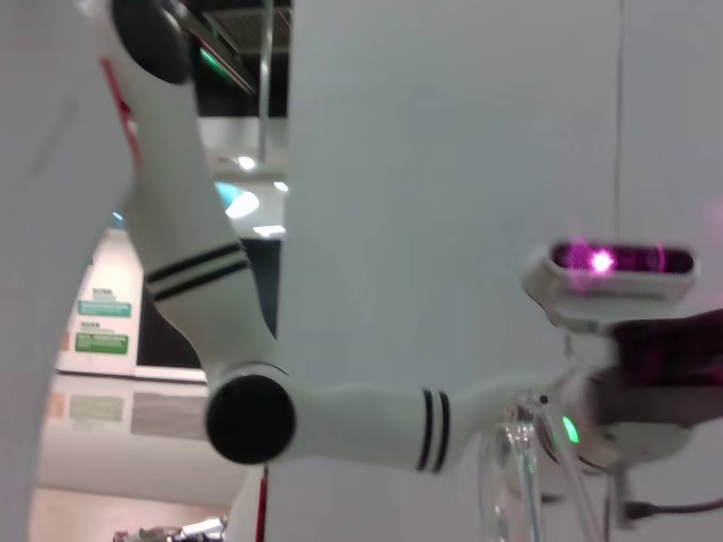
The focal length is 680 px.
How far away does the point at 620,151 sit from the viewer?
28.03 inches

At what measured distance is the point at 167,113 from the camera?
43.8 centimetres

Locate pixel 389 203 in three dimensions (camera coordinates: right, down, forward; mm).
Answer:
(22, -76, 751)

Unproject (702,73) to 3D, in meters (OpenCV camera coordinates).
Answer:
(0.337, -0.202, 0.699)

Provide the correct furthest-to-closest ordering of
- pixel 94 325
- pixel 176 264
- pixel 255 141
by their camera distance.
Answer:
pixel 94 325 → pixel 255 141 → pixel 176 264

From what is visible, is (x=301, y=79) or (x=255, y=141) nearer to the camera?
(x=301, y=79)

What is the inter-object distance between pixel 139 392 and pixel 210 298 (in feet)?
14.167

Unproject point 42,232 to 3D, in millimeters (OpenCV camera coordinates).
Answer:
(-147, -18, 311)

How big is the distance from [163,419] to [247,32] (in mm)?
2328

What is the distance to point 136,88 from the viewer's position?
0.420 m

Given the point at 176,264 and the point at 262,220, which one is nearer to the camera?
the point at 176,264

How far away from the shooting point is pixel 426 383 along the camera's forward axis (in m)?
0.726

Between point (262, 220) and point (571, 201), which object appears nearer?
point (571, 201)

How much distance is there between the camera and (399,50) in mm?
769

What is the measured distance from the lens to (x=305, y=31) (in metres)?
0.791

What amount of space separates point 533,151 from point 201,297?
16.44 inches

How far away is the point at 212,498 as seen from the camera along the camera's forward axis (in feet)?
10.166

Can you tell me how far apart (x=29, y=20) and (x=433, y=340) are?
515mm

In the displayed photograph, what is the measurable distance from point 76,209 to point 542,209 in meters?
0.507

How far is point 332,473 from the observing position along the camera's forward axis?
737mm

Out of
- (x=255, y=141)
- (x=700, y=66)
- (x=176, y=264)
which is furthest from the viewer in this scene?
(x=255, y=141)

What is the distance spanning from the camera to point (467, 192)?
0.738 metres

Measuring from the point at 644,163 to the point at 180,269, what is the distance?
1.600 ft
